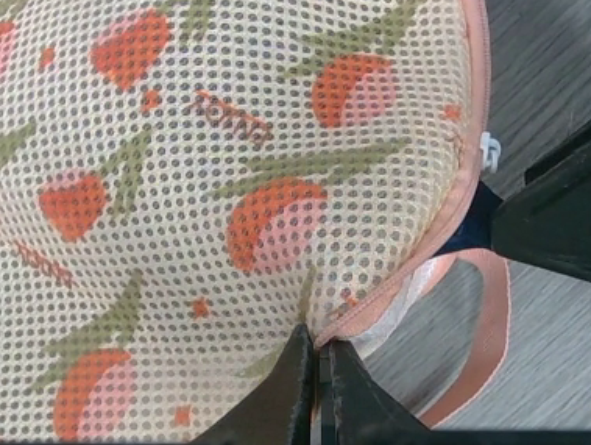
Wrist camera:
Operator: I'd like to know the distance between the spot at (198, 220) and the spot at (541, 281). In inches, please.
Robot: 5.7 in.
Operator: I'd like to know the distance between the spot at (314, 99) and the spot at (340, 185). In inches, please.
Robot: 1.0 in.
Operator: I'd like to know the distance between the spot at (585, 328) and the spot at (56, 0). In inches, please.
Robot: 8.2 in.
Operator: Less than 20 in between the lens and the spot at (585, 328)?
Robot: Yes.
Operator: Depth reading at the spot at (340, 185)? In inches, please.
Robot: 5.4 in.
